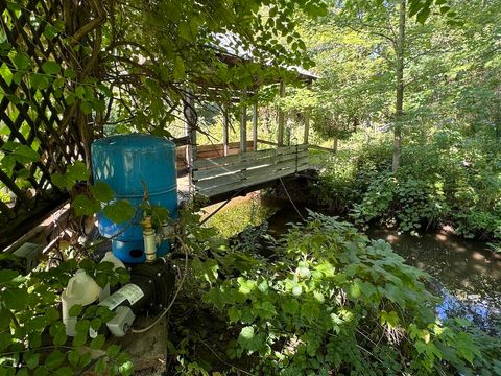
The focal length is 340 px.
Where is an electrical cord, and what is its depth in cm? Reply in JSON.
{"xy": [173, 298], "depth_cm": 162.1}
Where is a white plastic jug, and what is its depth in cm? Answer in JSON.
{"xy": [77, 296], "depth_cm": 148.0}
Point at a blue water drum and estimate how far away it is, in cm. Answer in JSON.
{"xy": [132, 183], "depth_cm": 179.5}
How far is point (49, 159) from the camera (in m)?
1.909
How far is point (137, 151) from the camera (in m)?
1.773
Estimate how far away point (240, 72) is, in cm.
247.4
